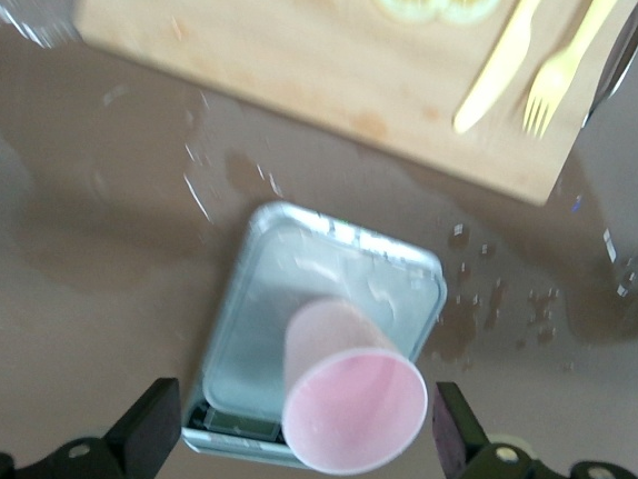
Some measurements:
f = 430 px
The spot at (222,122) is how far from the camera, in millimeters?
281 mm

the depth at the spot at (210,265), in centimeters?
30.8 cm

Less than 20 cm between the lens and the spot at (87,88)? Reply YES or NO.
NO

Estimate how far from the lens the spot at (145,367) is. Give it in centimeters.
32.5 cm

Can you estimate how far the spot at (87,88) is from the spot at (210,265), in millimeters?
134 mm

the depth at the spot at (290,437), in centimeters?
22.1 cm

